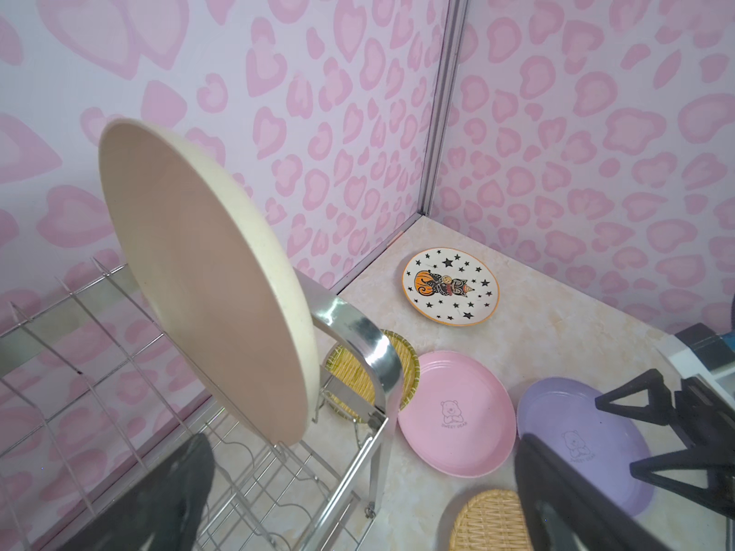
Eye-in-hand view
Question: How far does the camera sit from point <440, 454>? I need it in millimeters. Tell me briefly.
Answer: From where the picture was taken, point <440, 454> is about 497 millimeters away.

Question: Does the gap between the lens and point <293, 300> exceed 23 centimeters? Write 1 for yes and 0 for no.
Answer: 0

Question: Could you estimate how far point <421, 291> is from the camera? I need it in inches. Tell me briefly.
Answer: Point <421, 291> sits 28.0 inches from the camera.

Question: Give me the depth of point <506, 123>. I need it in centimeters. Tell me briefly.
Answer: The distance between the lens and point <506, 123> is 70.5 centimeters.

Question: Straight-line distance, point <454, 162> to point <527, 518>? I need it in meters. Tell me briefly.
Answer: Going straight from point <454, 162> to point <527, 518> covers 0.846 meters.

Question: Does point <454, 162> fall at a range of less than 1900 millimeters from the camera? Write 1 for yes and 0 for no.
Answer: 1

